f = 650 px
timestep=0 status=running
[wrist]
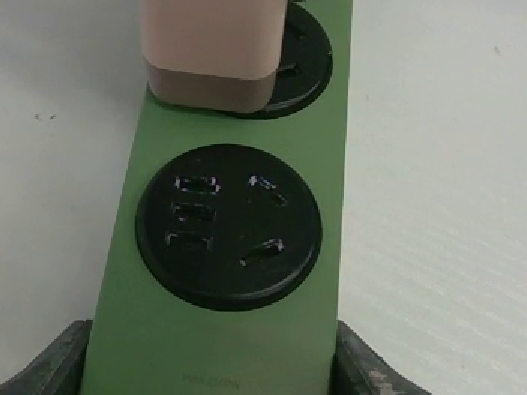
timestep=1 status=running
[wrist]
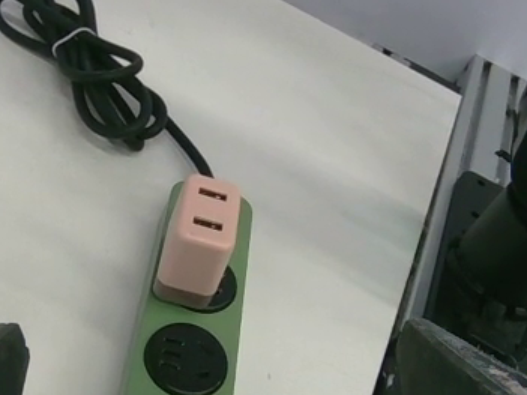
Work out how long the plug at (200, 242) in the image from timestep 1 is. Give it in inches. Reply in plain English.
It measures roughly 2.2 inches.
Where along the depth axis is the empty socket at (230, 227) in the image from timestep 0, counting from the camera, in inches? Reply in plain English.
Depth: 4.9 inches.
